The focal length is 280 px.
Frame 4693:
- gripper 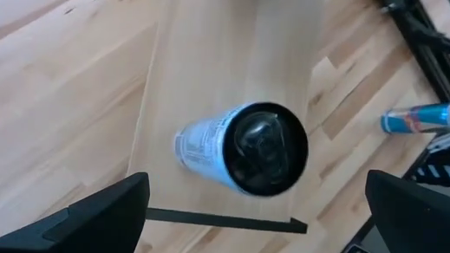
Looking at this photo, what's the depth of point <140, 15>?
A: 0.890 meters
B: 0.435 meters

B: 0.435 meters

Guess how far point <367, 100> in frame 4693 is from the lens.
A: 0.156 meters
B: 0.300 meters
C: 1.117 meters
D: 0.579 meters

D: 0.579 meters

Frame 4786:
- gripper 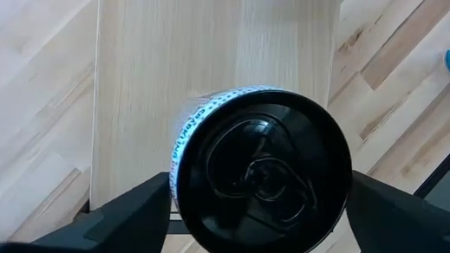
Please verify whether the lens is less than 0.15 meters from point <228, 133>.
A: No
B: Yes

B: Yes

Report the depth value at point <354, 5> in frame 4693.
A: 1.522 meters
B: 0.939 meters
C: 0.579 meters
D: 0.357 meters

C: 0.579 meters

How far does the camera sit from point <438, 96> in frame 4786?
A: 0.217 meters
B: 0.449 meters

B: 0.449 meters

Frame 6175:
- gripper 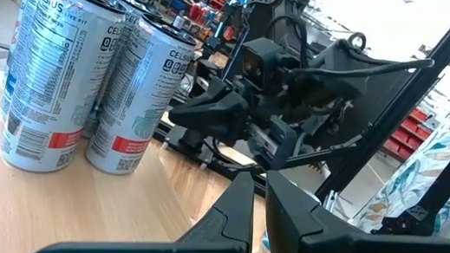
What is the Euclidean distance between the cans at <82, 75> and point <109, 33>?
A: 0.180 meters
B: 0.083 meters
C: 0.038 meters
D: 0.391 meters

C: 0.038 meters

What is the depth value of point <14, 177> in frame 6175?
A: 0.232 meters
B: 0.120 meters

A: 0.232 meters

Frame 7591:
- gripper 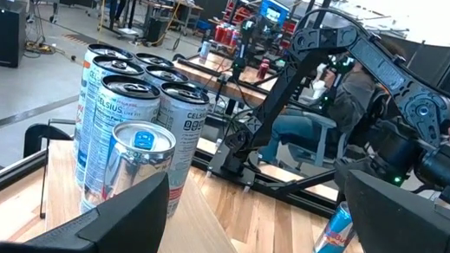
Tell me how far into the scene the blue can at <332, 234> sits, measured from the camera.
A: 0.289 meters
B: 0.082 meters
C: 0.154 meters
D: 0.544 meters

D: 0.544 meters

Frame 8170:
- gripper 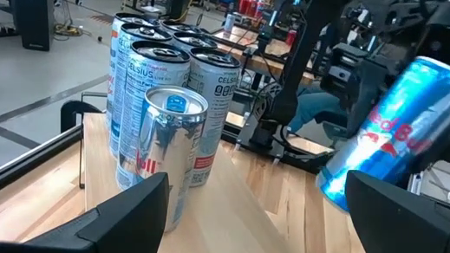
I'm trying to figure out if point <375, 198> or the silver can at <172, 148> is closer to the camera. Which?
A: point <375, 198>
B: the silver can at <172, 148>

A: point <375, 198>

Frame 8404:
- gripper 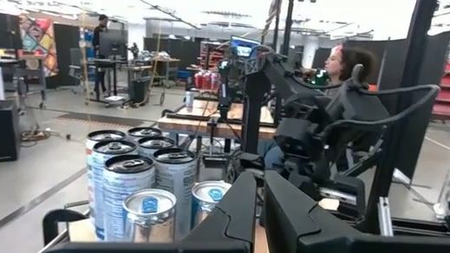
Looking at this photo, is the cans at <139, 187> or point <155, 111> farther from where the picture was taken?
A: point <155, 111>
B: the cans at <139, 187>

A: point <155, 111>

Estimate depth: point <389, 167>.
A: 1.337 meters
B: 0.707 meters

B: 0.707 meters

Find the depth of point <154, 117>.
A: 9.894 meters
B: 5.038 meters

B: 5.038 meters

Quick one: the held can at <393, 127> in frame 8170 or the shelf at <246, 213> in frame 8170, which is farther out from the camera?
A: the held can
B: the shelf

B: the shelf

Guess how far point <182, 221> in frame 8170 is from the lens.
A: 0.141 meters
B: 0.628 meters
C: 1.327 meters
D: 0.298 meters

D: 0.298 meters

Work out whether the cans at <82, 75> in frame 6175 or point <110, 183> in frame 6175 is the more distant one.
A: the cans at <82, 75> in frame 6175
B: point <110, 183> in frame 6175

B: point <110, 183> in frame 6175

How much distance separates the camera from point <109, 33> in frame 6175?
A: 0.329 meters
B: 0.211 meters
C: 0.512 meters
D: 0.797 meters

B: 0.211 meters

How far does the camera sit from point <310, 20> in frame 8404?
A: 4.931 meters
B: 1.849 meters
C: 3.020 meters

A: 4.931 meters

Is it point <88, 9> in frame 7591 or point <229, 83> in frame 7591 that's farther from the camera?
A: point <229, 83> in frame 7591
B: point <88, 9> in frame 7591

B: point <88, 9> in frame 7591

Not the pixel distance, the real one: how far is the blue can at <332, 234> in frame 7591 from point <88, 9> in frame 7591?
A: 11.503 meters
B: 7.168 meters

B: 7.168 meters

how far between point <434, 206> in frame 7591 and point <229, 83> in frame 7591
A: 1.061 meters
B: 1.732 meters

B: 1.732 meters

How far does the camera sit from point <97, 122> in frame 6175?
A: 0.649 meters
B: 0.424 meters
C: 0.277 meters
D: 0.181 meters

C: 0.277 meters

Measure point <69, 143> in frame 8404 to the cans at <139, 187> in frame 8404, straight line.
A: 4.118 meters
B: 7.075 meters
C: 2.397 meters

A: 4.118 meters

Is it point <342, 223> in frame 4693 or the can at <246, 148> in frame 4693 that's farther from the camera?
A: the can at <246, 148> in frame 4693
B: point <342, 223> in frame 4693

B: point <342, 223> in frame 4693

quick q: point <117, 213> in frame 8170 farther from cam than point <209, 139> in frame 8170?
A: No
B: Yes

A: No

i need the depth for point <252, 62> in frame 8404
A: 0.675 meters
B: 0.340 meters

A: 0.675 meters

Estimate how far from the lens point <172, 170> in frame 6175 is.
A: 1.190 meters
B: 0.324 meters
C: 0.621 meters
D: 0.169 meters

C: 0.621 meters

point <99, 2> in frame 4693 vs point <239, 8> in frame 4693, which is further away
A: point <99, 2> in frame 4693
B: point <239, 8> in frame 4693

A: point <99, 2> in frame 4693

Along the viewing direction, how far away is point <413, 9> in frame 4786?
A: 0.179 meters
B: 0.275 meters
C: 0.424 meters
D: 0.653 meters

C: 0.424 meters

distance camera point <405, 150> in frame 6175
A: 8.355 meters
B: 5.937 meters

B: 5.937 meters

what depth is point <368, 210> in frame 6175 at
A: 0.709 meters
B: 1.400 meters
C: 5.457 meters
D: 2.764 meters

D: 2.764 meters

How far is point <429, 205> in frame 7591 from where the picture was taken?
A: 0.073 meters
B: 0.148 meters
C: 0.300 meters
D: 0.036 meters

A: 0.073 meters

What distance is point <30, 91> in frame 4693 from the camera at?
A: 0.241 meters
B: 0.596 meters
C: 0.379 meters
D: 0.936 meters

C: 0.379 meters

